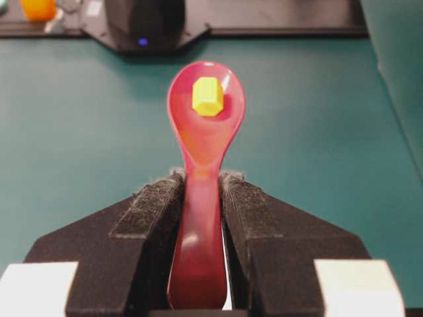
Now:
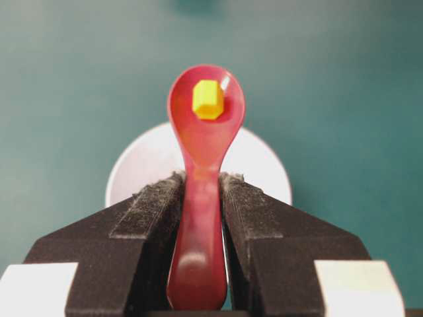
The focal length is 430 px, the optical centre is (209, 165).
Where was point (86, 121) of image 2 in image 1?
[46, 209]
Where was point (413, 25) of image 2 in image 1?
[350, 100]
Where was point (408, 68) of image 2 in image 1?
[350, 138]
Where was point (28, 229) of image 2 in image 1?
out of view
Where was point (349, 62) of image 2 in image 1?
[296, 136]
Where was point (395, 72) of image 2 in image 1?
[339, 143]
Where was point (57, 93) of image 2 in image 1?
[15, 184]
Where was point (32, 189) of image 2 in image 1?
out of view
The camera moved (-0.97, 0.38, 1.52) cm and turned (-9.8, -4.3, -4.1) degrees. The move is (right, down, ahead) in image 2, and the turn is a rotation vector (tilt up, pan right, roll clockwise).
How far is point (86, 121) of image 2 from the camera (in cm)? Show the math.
In image 1: (46, 209)
Lens distortion: small
Corrected for the turn = (46, 209) rotated by (9.8, 4.3, 4.1) degrees = (82, 125)
Parallax in x = 82 − 86 = -4 px, too small to triangulate
Estimated depth ≈ 46.3 cm
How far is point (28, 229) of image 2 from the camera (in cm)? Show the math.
In image 1: out of view, so can't triangulate
Estimated depth ≈ 40.6 cm
